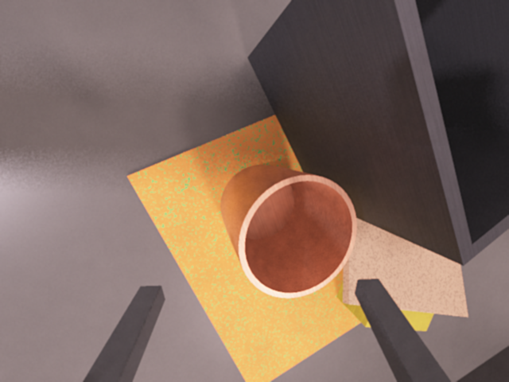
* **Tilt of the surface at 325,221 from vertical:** 1 degree
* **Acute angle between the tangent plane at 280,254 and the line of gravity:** 2 degrees
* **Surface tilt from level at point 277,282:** 90 degrees
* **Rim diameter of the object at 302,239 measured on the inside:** 74 millimetres
